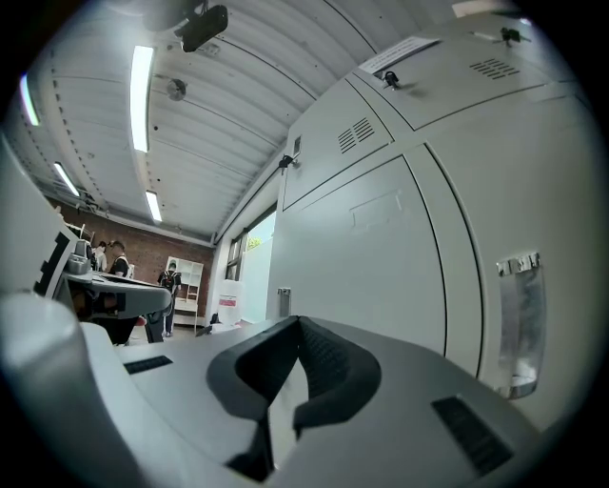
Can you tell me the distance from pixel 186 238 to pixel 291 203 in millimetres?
4355

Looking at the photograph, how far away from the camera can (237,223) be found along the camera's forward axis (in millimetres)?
2795

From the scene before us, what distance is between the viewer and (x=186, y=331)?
2838 millimetres

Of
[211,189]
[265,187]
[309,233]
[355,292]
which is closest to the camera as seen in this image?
[355,292]

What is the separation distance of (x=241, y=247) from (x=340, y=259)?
119.32 inches

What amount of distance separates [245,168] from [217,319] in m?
2.986

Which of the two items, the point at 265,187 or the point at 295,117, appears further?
the point at 265,187

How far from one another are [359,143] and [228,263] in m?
3.708

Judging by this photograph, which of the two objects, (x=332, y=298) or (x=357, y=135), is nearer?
(x=332, y=298)

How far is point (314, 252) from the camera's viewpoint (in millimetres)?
214

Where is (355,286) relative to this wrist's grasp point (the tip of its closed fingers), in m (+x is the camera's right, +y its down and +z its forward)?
(0.066, -0.009, 0.044)

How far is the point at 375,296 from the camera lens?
0.429 feet

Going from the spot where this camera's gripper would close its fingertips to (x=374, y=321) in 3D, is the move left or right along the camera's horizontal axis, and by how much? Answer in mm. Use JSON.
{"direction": "right", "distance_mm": 79}

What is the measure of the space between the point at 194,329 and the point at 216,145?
14.200 ft

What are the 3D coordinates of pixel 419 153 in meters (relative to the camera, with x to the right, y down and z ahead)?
(0.134, -0.106, 0.120)

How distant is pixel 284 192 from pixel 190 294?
4394 mm

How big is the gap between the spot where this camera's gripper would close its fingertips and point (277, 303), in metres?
0.160

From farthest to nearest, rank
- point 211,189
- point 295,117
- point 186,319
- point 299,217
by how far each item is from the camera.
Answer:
1. point 186,319
2. point 211,189
3. point 295,117
4. point 299,217

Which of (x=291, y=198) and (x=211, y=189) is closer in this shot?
(x=291, y=198)

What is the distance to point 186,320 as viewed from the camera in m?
3.052

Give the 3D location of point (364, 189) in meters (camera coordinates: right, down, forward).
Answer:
(0.082, -0.075, 0.171)

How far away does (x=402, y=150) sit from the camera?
0.136 metres

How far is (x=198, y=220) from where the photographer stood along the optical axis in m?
3.064

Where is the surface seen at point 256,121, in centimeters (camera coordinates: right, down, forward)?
(-48.7, -133.7, 121.3)

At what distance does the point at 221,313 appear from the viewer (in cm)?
125.3

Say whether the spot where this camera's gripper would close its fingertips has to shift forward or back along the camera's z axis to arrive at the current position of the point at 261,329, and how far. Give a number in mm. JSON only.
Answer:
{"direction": "back", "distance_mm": 24}

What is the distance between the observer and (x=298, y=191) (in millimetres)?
299
